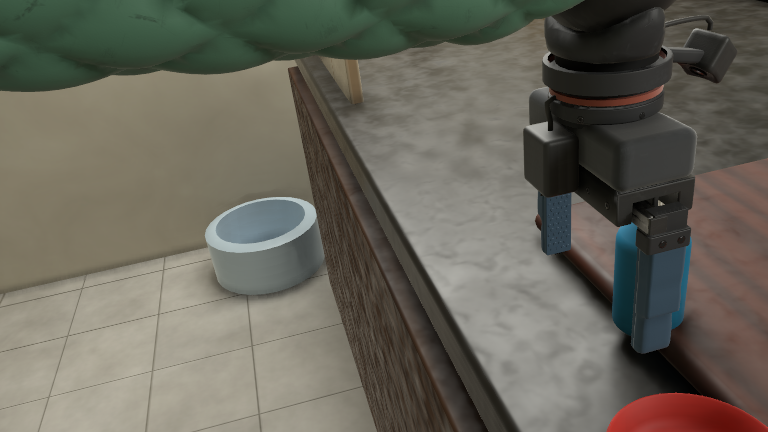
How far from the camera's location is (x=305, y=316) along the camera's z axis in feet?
6.931

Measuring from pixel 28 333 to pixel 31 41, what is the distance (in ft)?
7.611

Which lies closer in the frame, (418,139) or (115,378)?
(418,139)

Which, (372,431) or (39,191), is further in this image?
(39,191)

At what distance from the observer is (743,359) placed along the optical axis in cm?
49.1

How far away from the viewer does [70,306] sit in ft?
7.688

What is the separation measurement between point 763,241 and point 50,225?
2.393 metres

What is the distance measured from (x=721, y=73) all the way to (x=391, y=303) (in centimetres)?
50.6

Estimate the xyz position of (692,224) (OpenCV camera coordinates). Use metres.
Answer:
(0.312, 0.009, 0.663)

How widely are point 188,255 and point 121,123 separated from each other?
56.5cm

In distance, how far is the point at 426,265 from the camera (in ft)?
2.317

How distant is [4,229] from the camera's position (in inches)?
93.66

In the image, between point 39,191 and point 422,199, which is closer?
point 422,199

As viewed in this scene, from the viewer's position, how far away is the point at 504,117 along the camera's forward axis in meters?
1.062

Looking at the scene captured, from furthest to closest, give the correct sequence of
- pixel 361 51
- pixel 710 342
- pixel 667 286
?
pixel 710 342 > pixel 667 286 > pixel 361 51

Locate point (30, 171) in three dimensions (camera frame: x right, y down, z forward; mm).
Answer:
(-1246, -157, 2312)

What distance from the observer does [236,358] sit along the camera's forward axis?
1.969 m

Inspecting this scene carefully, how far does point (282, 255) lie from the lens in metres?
2.193

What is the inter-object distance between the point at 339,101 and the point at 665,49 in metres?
0.919

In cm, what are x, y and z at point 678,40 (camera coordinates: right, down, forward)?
(59.0, -35.2, 131.4)

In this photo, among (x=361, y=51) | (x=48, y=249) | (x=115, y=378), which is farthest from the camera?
(x=48, y=249)

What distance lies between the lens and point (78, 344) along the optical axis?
2134 millimetres

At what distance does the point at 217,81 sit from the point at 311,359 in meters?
1.057
